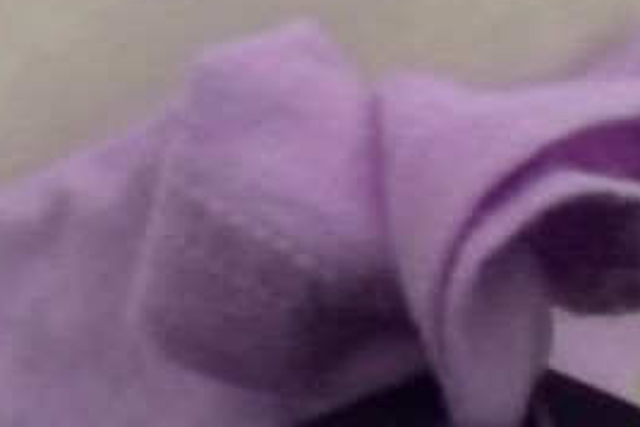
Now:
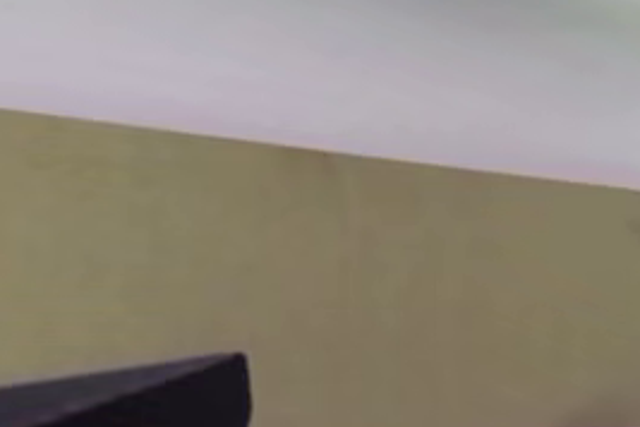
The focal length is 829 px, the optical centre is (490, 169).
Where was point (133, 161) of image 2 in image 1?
out of view
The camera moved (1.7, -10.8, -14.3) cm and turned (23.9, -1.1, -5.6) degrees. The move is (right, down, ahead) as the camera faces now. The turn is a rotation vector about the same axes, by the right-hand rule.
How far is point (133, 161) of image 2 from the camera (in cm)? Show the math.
Same point in image 1: out of view, so can't triangulate
Depth by eye ≈ 46.7 cm
